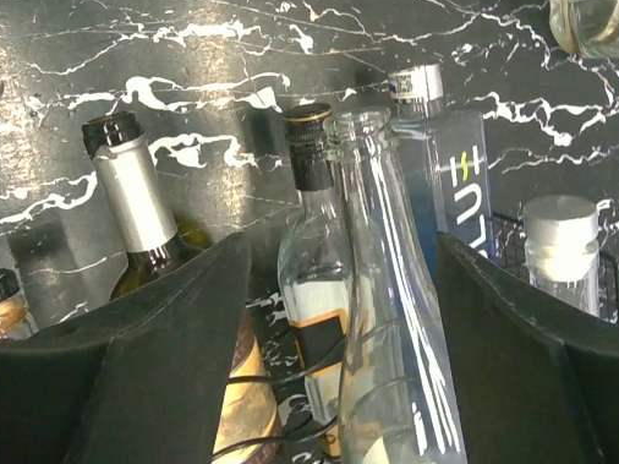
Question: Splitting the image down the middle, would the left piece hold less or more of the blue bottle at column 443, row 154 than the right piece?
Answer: less

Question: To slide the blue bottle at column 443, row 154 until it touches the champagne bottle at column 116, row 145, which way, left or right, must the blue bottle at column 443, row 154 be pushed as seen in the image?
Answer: left

